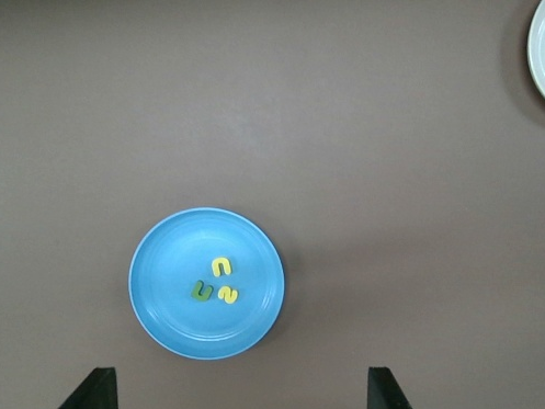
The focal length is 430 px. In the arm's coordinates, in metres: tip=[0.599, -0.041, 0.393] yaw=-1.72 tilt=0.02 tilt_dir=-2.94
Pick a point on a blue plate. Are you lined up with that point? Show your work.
Blue plate: pixel (213, 328)
Going straight down, the gripper lands at: (261, 233)
Gap right in the image ≈ -0.067 m
Gap up in the image ≈ -0.128 m
Image right, in the arm's axes = (cos(yaw), sin(yaw)) = (cos(-1.72), sin(-1.72)) = (-0.149, -0.989)
Image up, in the arm's axes = (-sin(yaw), cos(yaw)) = (0.989, -0.149)
Move = gap right × image right + gap up × image up = -0.067 × (-0.149, -0.989) + (-0.128) × (0.989, -0.149) = (-0.117, 0.085) m
New position = tip + move = (0.599, -0.041) + (-0.117, 0.085) = (0.482, 0.044) m
Distance to move = √((-0.117)² + 0.085²) = 0.145 m
Lined up (within 0.02 m)? 0.145 ≥ 0.02, so no
